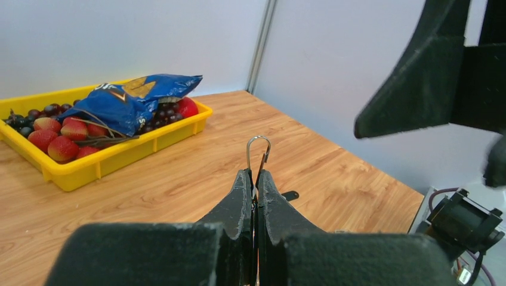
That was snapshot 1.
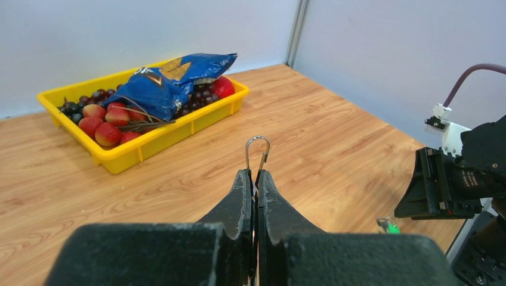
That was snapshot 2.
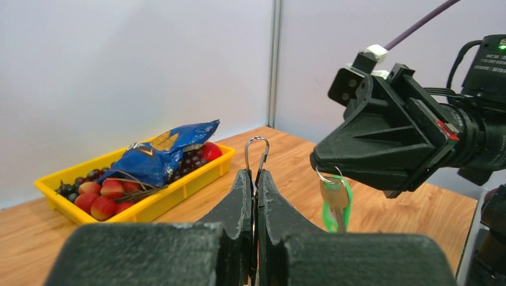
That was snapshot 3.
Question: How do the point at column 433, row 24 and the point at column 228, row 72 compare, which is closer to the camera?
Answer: the point at column 433, row 24

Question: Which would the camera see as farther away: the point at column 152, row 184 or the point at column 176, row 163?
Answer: the point at column 176, row 163

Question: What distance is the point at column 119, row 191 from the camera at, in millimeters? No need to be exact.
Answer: about 479 mm

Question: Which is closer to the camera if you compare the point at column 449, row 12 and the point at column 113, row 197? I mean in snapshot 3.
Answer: the point at column 113, row 197

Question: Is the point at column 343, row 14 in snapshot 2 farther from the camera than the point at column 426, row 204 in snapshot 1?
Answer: yes

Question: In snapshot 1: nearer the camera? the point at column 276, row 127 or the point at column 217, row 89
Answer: the point at column 276, row 127

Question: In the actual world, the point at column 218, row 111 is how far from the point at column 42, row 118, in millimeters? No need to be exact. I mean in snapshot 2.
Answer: about 368 mm

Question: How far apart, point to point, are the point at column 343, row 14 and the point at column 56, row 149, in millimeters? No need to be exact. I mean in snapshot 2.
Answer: about 842 mm

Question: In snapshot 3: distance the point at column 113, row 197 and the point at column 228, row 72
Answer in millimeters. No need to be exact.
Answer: about 561 mm

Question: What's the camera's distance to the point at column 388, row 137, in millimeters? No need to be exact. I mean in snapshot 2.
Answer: about 684 mm

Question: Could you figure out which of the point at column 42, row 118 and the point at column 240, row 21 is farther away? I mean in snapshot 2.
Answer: the point at column 240, row 21

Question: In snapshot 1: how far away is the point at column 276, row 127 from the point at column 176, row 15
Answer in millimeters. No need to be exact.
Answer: about 427 mm

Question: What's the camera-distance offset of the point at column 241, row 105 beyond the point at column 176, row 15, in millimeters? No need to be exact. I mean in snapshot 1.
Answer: about 195 mm

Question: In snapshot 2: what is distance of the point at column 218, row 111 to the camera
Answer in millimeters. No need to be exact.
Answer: about 594 mm

